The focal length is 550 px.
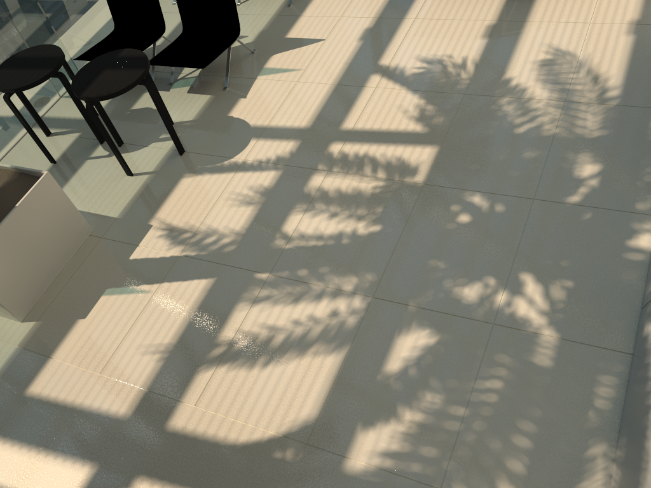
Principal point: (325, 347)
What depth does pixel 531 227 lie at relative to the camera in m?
3.87

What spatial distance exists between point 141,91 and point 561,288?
187 inches

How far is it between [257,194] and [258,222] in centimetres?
33

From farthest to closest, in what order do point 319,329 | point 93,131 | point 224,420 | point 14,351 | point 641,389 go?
point 93,131 > point 14,351 > point 319,329 > point 224,420 > point 641,389

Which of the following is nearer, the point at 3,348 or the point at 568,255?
the point at 568,255

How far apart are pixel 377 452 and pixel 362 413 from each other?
0.26 meters

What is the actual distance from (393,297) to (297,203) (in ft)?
4.16

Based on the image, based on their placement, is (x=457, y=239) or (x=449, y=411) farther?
(x=457, y=239)

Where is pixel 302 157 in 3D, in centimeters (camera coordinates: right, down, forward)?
(-19, -162, 475)

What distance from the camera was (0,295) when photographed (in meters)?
4.12

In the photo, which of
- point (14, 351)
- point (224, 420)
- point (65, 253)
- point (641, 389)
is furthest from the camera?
point (65, 253)

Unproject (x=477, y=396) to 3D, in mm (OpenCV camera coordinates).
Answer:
(894, 293, 3269)

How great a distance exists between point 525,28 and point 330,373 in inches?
155

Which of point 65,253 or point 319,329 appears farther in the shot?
point 65,253

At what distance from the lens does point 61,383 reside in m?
3.93

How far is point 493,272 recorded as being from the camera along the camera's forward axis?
3725mm

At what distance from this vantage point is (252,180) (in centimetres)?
472

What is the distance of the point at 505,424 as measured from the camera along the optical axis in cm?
314

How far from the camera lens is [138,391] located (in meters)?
3.76

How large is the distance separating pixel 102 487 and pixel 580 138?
166 inches

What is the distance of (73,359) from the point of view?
13.2 ft

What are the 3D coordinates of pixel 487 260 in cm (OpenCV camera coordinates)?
(111, -59, 379)

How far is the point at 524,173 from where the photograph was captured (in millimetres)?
4156
